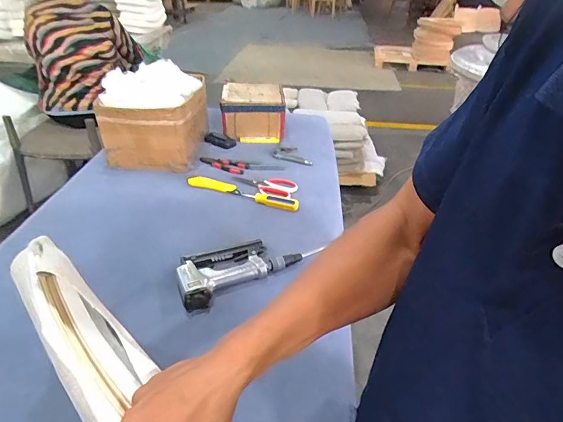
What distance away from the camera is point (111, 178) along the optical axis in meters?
1.135

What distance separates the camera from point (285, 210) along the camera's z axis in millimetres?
1004

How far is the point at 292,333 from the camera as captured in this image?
32.7 centimetres

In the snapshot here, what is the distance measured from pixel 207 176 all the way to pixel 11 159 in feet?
4.579

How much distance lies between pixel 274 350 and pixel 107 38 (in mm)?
2142

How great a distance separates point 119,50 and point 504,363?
227.1 cm

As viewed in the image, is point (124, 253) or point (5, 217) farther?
point (5, 217)

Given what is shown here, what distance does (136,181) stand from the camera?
1124 mm

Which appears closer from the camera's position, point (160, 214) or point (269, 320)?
point (269, 320)

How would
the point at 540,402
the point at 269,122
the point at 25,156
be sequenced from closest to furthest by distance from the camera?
the point at 540,402 → the point at 269,122 → the point at 25,156

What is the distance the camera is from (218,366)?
0.302 meters

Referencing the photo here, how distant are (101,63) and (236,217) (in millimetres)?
1569

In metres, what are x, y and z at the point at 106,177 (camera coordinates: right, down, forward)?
(-0.520, -0.099, 1.135)

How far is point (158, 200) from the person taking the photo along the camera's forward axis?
1051 millimetres

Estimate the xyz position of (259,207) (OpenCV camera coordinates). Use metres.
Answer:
(-0.058, -0.009, 1.004)

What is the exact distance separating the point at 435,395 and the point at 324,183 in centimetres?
88.1

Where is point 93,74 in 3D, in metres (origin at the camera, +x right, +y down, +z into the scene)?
(-0.990, -0.718, 2.017)

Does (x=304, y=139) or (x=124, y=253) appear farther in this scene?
(x=304, y=139)

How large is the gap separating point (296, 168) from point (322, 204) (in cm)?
16.3

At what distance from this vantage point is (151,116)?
1019 millimetres

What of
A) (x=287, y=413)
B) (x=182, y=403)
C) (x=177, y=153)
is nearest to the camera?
(x=182, y=403)

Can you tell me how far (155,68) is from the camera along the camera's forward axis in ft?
3.616

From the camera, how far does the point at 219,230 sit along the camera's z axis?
0.965 meters
